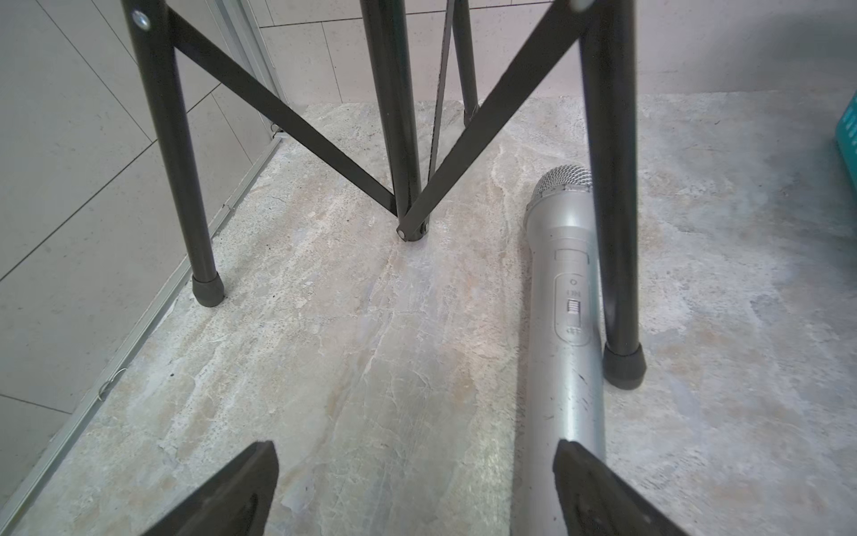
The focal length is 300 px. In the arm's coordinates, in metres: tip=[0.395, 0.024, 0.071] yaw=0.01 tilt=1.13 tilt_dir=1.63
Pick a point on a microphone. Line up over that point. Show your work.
Microphone: at (563, 365)
Where the gripper would land: (431, 475)
Offset right in the image ≈ 0.063 m
Offset up in the image ≈ 0.035 m
Image right, in the arm's axes = (cos(yaw), sin(yaw)) = (cos(0.01), sin(0.01)) = (1.000, 0.010)
Image up, in the arm's axes = (-sin(yaw), cos(yaw)) = (-0.010, 1.000)
Move = offset right × image right + offset up × image up = 0.063 × (1.000, 0.010) + 0.035 × (-0.010, 1.000) = (0.063, 0.036) m
Goal = tip + move = (0.395, 0.024) + (0.063, 0.036) = (0.458, 0.060) m
Distance to move = √(0.063² + 0.036²) = 0.073 m
Lined up before moving (within 0.02 m)? 0.073 ≥ 0.02, so no
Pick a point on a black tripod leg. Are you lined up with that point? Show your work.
Black tripod leg: at (608, 38)
Where the gripper would land: (431, 475)
Offset right in the image ≈ 0.057 m
Offset up in the image ≈ 0.074 m
Image right, in the arm's axes = (cos(yaw), sin(yaw)) = (cos(0.01), sin(0.01)) = (1.000, 0.010)
Image up, in the arm's axes = (-sin(yaw), cos(yaw)) = (-0.010, 1.000)
Move = offset right × image right + offset up × image up = 0.057 × (1.000, 0.010) + 0.074 × (-0.010, 1.000) = (0.056, 0.075) m
Goal = tip + move = (0.395, 0.024) + (0.056, 0.075) = (0.451, 0.099) m
Distance to move = √(0.056² + 0.075²) = 0.094 m
Lined up (within 0.02 m)? 0.094 ≥ 0.02, so no
